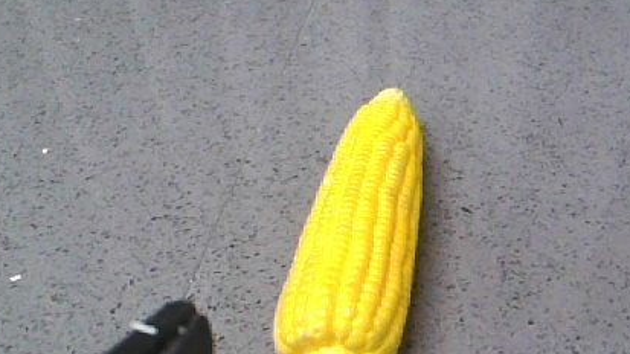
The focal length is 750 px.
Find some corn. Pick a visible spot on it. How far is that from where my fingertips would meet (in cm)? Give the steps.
Where the fingertips would meet: at (433, 350), depth: about 11.7 cm
Corn: at (343, 305), depth: about 27.9 cm
Ahead = object depth - fingertip depth = 27.9 - 11.7 = 16.2 cm
Right of the fingertips: about -2.9 cm
Down from the fingertips: about 2.8 cm
Distance = sqrt(ahead^2 + right^2 + down^2) = sqrt(16.2^2 + (-2.9)^2 + 2.8^2) = 16.7 cm
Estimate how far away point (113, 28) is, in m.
0.518
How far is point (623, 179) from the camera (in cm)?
40.6
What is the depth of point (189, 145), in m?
0.419
